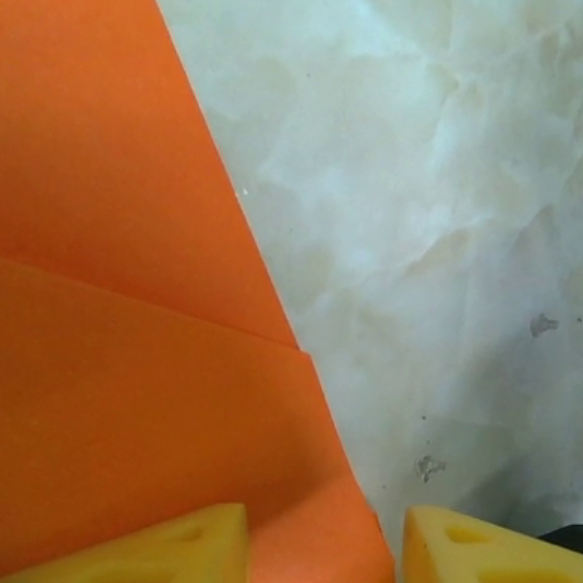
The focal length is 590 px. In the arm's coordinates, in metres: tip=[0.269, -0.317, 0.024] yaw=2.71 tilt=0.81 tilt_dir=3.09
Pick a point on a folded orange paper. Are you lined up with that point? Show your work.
Folded orange paper: at (48, 328)
Spot straight below the gripper: (287, 511)
Offset right in the picture ~ -0.037 m
Offset up in the picture ~ 0.037 m
Picture right, in the arm's axes = (cos(yaw), sin(yaw)) = (cos(2.71), sin(2.71)) = (-0.908, 0.418)
Picture up, in the arm's axes = (-sin(yaw), cos(yaw)) = (-0.418, -0.908)
Move = offset right * picture right + offset up * picture up = -0.037 * (-0.908, 0.418) + 0.037 * (-0.418, -0.908) = (0.018, -0.049) m
Goal = tip + move = (0.269, -0.317) + (0.018, -0.049) = (0.287, -0.366) m
Distance to move = sqrt(0.018**2 + (-0.049)**2) = 0.052 m
Lined up (within 0.02 m)? 0.052 >= 0.02, so no
